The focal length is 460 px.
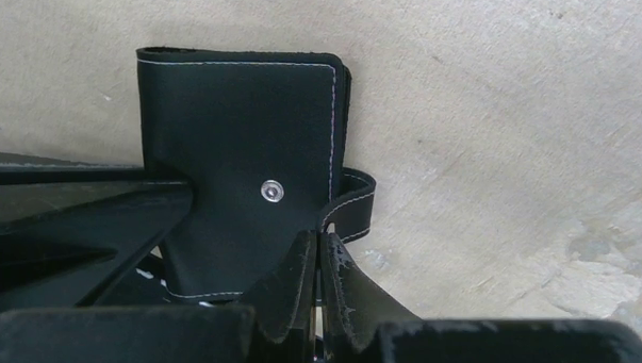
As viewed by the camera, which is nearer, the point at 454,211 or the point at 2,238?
the point at 2,238

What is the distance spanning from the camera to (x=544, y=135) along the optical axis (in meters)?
0.169

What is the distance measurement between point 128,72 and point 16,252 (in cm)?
7.9

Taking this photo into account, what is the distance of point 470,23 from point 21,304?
0.166 metres

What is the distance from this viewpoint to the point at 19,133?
19.7 cm

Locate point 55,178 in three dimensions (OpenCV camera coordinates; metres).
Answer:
(-0.089, -0.001, 0.156)

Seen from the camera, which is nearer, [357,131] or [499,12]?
[499,12]

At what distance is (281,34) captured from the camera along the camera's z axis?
0.541 ft

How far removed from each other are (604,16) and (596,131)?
4.1 centimetres

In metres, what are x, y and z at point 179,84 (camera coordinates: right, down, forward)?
(-0.051, -0.035, 0.165)

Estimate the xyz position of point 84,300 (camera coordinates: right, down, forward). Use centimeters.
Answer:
(-8.1, 4.1, 16.0)

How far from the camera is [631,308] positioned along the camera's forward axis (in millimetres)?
196

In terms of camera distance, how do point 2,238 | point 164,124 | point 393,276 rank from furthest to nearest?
point 393,276 > point 164,124 > point 2,238

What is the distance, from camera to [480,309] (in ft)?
0.678

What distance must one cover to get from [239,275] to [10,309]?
0.274 feet

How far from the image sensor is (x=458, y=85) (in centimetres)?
16.5

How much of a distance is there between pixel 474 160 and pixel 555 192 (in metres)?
0.034

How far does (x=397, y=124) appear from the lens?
0.174 m

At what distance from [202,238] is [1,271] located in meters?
0.074

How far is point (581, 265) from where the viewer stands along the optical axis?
0.625 feet

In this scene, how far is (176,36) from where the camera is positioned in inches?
6.69

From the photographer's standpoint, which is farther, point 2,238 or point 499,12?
point 499,12

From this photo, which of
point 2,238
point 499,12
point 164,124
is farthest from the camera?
point 164,124
